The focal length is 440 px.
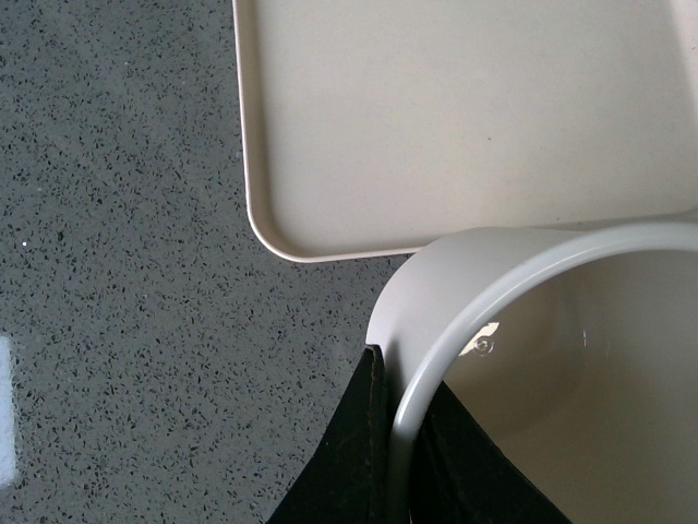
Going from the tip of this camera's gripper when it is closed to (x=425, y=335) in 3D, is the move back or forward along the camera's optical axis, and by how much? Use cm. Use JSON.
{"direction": "back", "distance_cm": 2.3}

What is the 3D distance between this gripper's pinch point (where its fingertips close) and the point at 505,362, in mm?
85

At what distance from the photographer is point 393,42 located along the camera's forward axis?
0.275 meters

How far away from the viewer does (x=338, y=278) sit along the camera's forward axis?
0.249 m

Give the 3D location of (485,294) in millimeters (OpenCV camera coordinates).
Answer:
(21, 4, 67)

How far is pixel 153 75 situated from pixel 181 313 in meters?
0.146

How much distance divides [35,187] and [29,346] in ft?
0.294

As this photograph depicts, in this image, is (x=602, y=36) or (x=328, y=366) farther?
(x=602, y=36)

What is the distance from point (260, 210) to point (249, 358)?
8.3 cm

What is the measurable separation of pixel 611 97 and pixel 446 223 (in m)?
0.141

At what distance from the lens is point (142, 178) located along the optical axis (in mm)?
250

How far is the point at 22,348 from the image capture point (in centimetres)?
23.1

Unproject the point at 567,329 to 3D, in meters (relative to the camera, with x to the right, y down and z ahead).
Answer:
(0.083, 0.023, 0.163)

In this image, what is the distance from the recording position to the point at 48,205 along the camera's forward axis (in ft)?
0.801

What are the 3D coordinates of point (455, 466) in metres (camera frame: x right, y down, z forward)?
(0.016, 0.029, 0.064)

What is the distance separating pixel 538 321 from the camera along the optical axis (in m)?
0.167

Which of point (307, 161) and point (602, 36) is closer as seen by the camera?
point (307, 161)

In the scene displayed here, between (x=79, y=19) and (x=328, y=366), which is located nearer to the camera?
(x=328, y=366)

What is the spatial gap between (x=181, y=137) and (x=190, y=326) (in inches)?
4.40

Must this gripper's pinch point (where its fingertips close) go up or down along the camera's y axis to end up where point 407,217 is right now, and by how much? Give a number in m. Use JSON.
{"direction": "up", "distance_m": 0.051}

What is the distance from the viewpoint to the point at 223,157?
0.838 feet

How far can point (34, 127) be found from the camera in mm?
251

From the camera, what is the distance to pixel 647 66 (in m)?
0.283

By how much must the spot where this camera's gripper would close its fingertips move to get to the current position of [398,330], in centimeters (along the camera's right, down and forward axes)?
(0.3, -0.7, 0.2)
